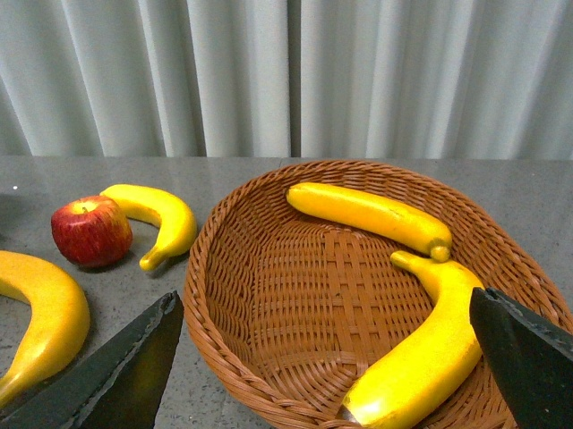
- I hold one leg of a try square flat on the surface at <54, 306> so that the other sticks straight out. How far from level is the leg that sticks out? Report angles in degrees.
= 81
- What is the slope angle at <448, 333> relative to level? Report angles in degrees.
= 2
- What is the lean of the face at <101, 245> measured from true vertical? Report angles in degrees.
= 8
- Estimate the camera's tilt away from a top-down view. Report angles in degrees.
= 60
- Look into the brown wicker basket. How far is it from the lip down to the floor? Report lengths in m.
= 0.056
